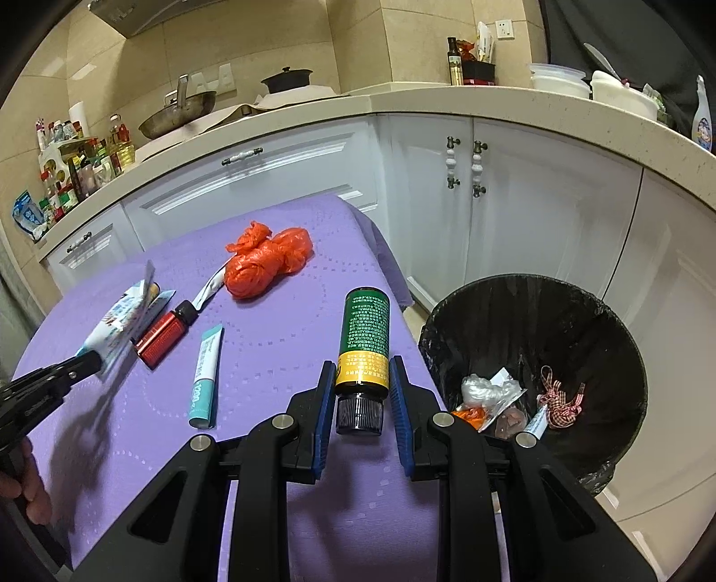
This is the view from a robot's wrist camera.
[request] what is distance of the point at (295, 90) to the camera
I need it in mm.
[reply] About 711 millimetres from the camera.
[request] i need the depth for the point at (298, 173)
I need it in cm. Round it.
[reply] That's 73 centimetres.
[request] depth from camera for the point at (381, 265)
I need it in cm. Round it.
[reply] Around 54 centimetres.
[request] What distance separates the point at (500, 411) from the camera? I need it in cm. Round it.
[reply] That's 31 centimetres.
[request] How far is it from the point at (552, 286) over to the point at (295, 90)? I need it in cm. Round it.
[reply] Looks like 94 centimetres.
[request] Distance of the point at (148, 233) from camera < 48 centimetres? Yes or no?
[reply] No.
